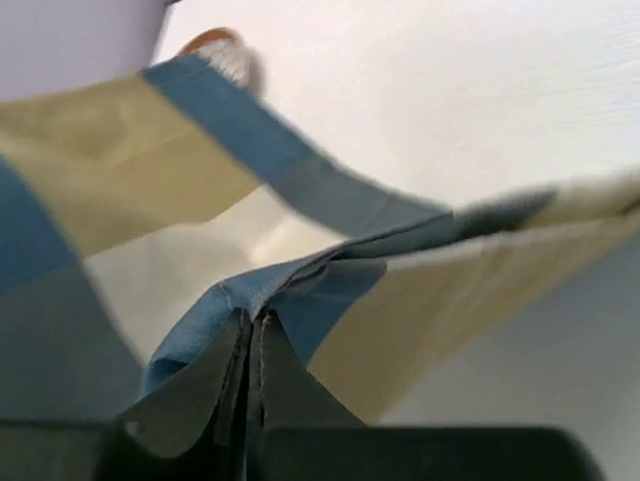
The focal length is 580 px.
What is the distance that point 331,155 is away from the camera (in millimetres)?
588

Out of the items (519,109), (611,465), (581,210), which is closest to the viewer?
(611,465)

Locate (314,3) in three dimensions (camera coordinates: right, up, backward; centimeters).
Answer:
(-0.7, 27.9, -68.9)

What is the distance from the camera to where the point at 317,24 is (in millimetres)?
674

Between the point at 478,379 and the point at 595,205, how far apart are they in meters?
0.14

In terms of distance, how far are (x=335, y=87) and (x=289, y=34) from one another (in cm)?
13.3

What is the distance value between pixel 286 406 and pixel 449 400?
0.37 m

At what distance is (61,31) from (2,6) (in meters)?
0.09

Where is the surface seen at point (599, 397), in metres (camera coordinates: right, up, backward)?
(0.173, -0.098, -0.366)

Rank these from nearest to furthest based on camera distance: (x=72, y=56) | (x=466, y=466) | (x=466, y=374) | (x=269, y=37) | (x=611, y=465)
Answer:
(x=466, y=466) < (x=611, y=465) < (x=466, y=374) < (x=269, y=37) < (x=72, y=56)

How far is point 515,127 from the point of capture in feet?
1.53

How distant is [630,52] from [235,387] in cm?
43.7

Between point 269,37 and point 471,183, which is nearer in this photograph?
point 471,183

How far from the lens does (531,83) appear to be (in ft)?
1.54

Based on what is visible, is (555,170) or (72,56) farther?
(72,56)

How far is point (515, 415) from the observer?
0.39 m

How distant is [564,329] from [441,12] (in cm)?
32.2

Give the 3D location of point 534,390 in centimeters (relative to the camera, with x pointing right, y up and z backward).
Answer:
(14.3, -10.0, -39.2)

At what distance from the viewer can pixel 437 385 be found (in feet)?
1.43

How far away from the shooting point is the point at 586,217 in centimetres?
38.0

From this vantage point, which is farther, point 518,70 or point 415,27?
point 415,27

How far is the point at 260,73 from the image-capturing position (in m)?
0.72

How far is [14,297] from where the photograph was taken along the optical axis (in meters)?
0.26
